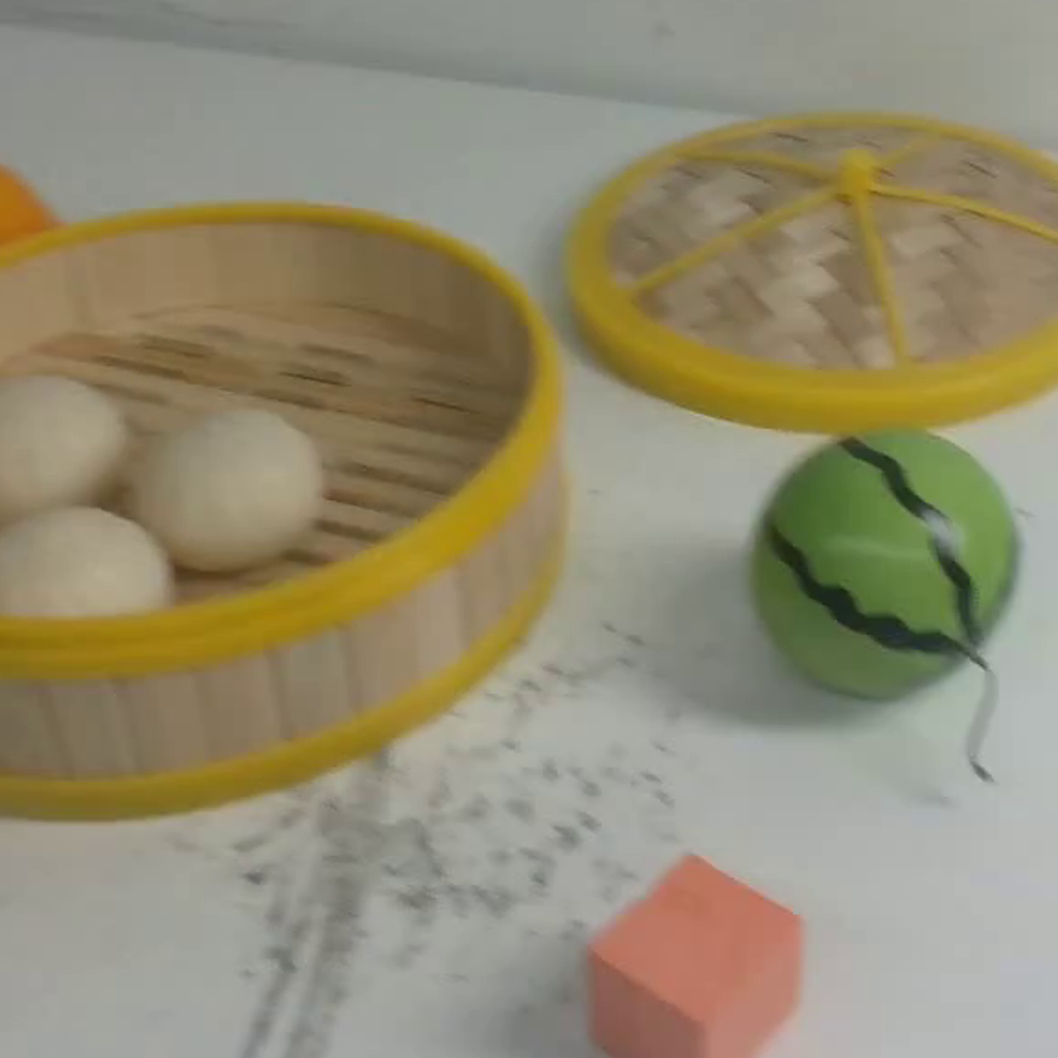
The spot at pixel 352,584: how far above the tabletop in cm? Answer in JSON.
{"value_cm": 6.2}

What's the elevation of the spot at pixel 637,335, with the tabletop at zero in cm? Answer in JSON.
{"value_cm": 1.7}

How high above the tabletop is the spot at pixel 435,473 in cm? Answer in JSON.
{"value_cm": 3.1}

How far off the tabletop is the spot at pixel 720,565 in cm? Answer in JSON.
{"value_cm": 0.0}

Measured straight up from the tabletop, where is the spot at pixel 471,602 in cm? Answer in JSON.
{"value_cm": 3.2}

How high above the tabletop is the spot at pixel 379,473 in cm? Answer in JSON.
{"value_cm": 2.9}

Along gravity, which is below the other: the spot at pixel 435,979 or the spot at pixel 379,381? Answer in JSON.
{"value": "spot at pixel 435,979"}

